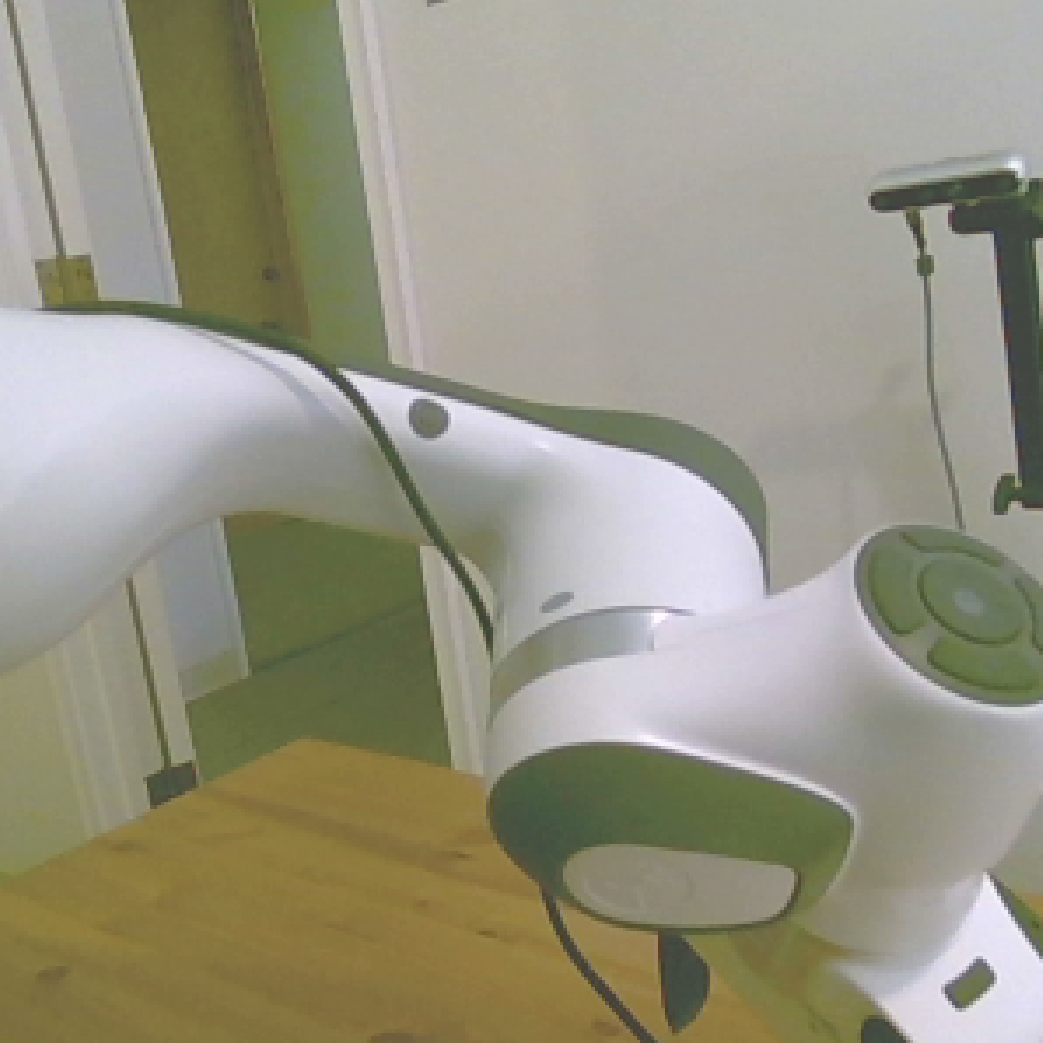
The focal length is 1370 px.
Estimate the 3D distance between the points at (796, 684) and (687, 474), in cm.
10.7
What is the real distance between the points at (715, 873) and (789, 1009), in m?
0.17
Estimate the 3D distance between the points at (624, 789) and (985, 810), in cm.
10.7
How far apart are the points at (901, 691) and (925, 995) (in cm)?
14.7
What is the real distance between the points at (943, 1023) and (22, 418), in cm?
35.3
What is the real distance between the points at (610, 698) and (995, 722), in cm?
10.8
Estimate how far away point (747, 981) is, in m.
0.57
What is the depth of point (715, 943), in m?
0.58
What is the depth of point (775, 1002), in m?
0.56
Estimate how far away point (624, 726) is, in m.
0.40
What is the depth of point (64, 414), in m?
0.36
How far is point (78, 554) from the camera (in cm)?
36.1
